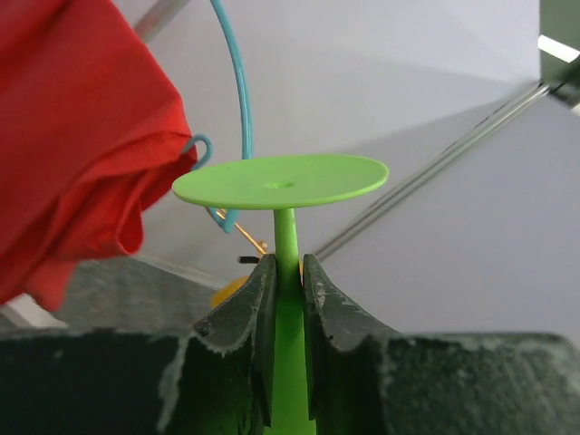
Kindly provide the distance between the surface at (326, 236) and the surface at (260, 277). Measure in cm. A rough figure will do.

87 centimetres.

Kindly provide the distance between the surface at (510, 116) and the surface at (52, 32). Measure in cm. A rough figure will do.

94 centimetres.

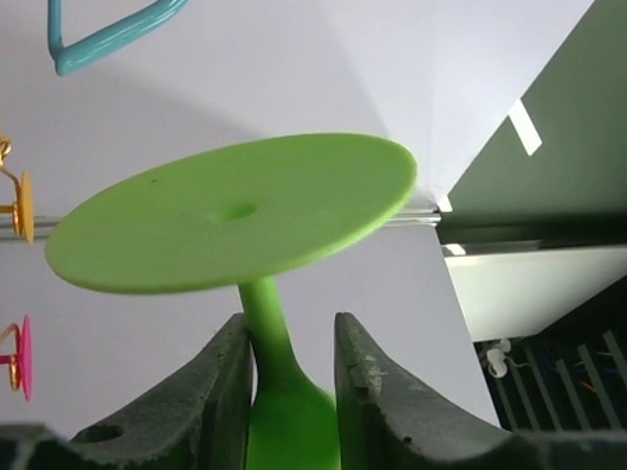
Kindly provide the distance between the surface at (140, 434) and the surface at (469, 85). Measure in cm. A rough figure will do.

78 centimetres.

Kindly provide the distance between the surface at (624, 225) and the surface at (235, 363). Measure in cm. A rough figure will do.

190 centimetres.

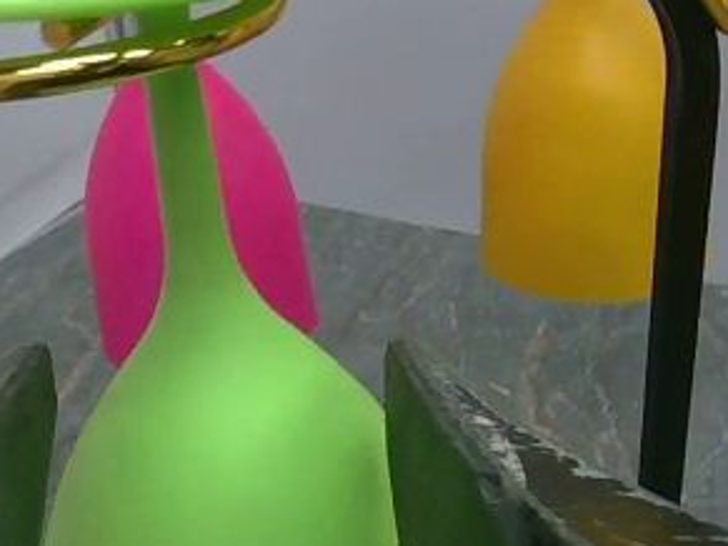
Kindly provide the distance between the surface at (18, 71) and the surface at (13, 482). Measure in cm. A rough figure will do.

5 centimetres.

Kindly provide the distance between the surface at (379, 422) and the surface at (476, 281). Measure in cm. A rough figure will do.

47 centimetres.

